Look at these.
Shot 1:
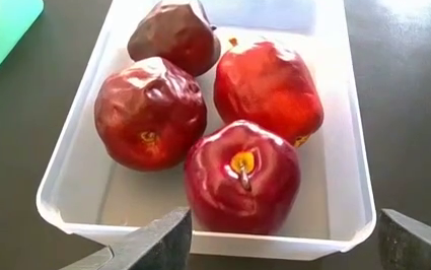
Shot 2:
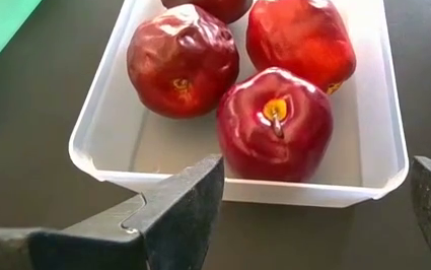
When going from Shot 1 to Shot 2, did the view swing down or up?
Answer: Down
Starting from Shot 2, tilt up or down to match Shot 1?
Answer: Up
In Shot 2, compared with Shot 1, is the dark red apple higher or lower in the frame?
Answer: Higher
